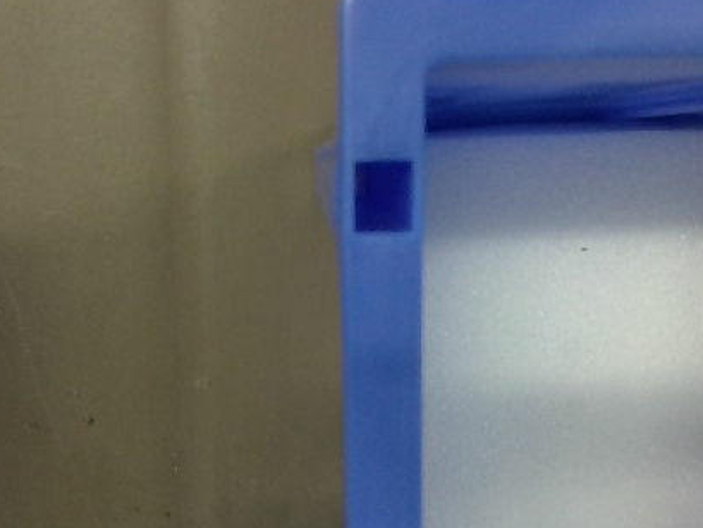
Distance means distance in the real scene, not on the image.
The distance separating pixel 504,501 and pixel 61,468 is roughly 0.140 m.
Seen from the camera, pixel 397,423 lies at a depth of 0.110 m.
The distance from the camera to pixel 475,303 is 0.230 m.
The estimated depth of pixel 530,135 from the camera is 0.224 m.
